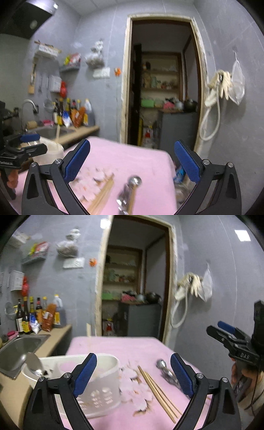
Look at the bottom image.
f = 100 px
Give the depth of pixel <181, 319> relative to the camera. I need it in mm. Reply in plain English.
Pixel <181, 319> is at a depth of 949 millimeters.
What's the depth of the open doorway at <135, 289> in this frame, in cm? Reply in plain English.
Seen from the camera, the open doorway at <135, 289> lies at a depth of 211.5 centimeters.
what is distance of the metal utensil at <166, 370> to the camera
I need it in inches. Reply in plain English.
In camera coordinates, the metal utensil at <166, 370> has a depth of 12.5 inches.
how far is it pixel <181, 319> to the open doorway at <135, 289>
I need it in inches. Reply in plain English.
The 3D distance between pixel <181, 319> and the open doorway at <135, 289> comes to 57.1 inches.
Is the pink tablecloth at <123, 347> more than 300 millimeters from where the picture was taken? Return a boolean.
true
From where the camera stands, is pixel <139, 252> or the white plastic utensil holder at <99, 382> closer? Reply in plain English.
Comparing pixel <139, 252> and the white plastic utensil holder at <99, 382>, the smaller distance from the camera belongs to the white plastic utensil holder at <99, 382>.
